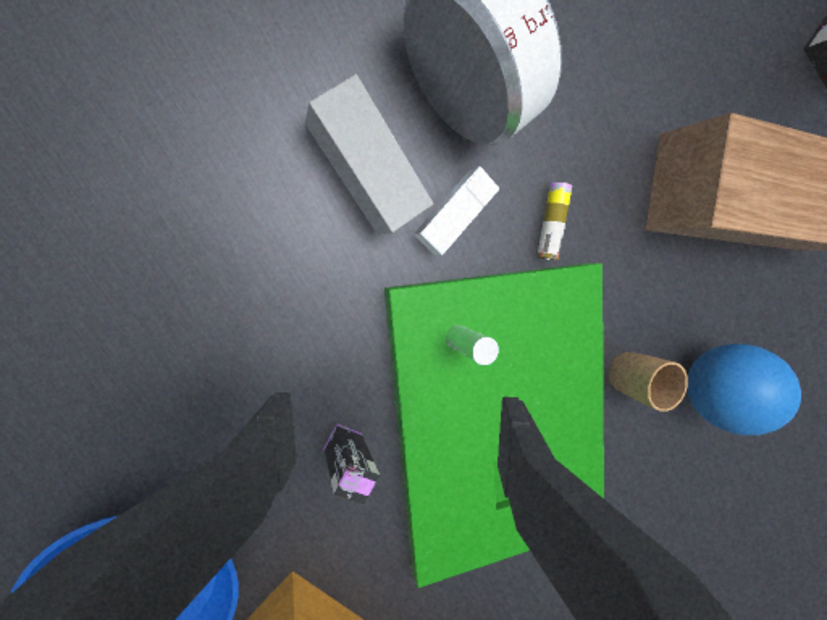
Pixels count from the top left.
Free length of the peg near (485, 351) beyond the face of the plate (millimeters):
40
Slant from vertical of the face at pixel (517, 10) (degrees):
87
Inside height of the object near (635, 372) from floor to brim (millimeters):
36
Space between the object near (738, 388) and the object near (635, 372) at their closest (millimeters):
27
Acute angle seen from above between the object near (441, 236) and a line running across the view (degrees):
47
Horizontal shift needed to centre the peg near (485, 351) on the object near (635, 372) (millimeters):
156
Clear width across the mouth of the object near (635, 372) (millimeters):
33
